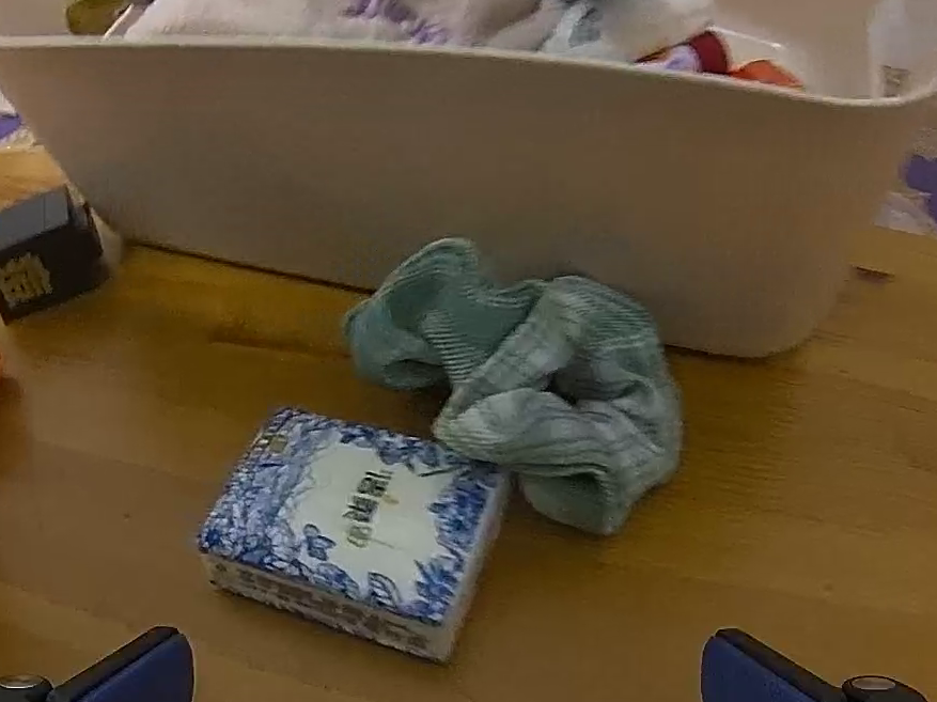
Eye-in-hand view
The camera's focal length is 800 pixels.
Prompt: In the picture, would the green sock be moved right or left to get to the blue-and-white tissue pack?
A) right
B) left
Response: B

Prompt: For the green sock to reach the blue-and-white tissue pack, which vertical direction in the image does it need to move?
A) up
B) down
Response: B

